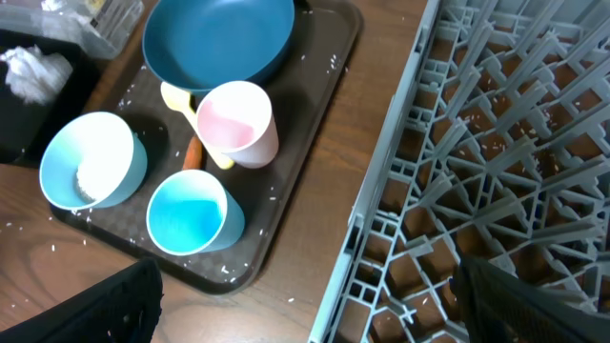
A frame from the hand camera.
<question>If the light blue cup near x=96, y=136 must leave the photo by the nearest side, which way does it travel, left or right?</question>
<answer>Left</answer>
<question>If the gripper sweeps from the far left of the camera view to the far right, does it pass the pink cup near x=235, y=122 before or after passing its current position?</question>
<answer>Before</answer>
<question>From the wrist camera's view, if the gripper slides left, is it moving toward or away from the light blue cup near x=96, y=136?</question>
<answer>Toward</answer>
